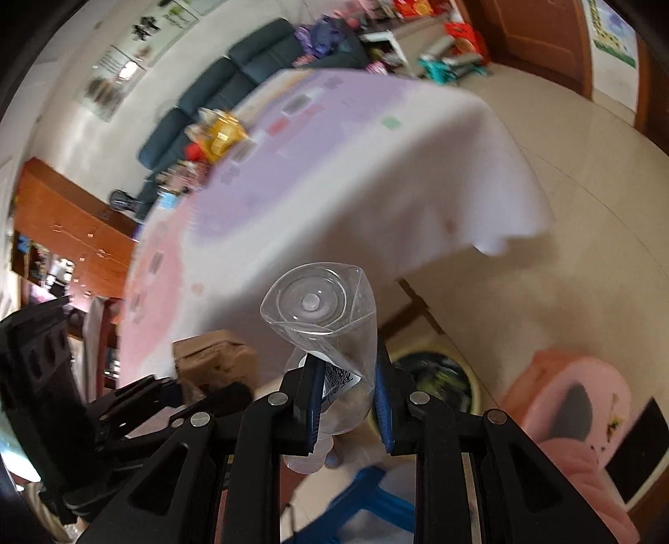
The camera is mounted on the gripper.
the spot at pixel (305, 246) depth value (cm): 20
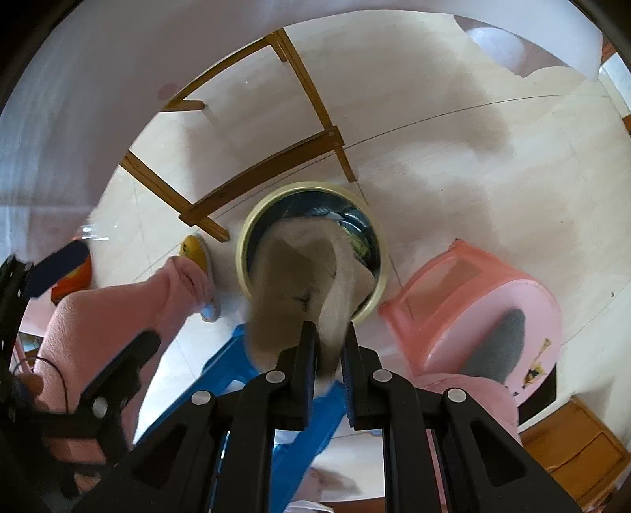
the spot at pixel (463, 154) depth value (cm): 55
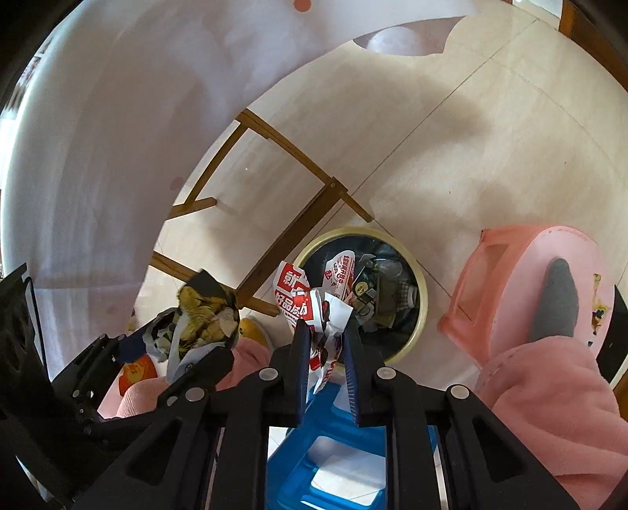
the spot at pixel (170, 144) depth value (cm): 11
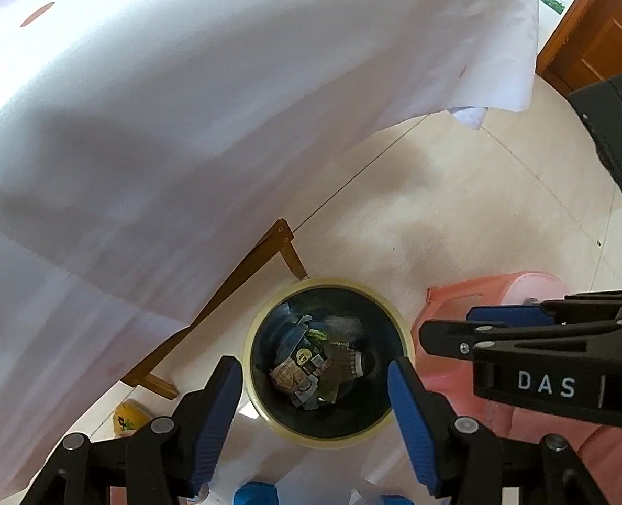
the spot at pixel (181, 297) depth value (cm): 13
